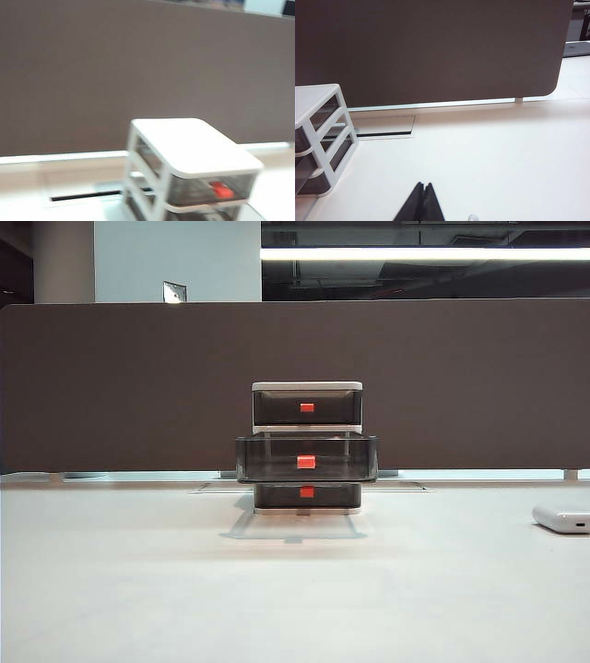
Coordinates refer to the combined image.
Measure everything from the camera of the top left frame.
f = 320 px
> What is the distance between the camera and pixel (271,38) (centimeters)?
I'd say 70.9 cm.
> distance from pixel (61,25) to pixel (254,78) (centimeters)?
It's about 44.1 cm.
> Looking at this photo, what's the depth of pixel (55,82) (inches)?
I'd estimate 22.4 in.
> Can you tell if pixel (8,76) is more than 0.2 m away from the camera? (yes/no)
Yes.
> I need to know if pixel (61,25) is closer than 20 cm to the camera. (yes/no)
No.
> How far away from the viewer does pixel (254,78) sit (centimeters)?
Around 74.3 cm.
